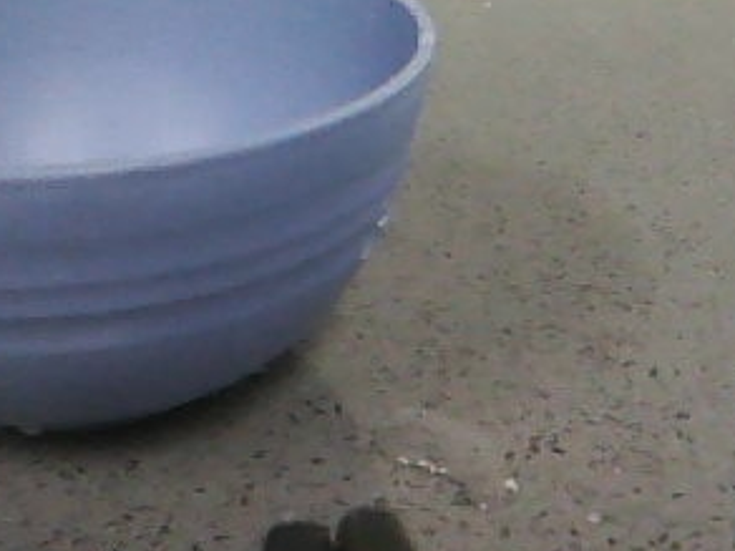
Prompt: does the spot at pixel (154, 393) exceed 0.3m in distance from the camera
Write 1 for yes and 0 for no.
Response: 0

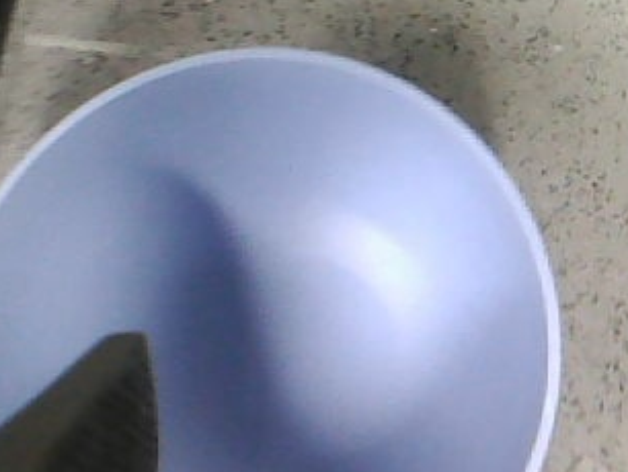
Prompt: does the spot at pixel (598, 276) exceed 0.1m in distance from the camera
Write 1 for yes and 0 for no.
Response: 1

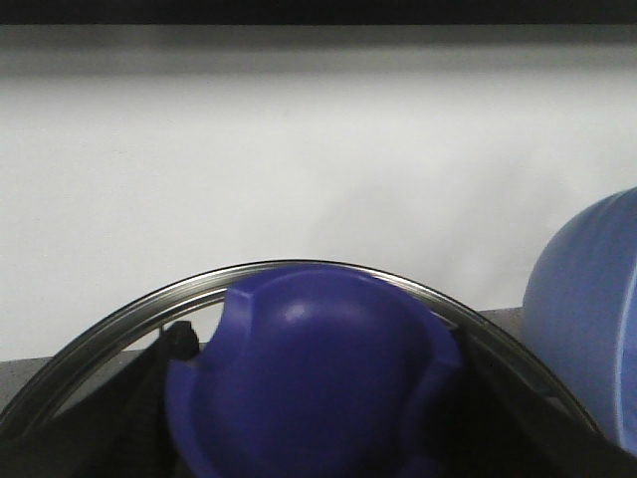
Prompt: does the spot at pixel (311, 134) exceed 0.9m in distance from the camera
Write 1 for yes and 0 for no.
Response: 0

